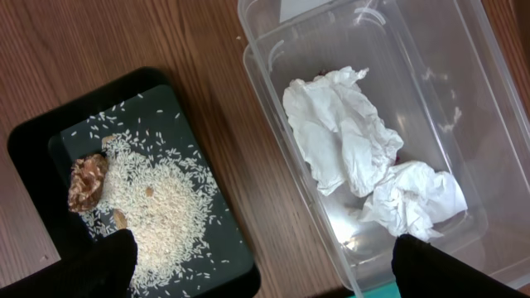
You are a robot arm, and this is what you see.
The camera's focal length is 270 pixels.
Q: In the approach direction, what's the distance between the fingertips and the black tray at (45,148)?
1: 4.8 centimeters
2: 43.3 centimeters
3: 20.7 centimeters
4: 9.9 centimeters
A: 3
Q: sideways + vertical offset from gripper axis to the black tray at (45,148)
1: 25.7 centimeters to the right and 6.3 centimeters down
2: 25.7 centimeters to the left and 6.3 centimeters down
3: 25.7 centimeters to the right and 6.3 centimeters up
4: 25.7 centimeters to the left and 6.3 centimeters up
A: 2
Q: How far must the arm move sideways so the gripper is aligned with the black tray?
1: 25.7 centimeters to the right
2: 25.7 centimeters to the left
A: 2
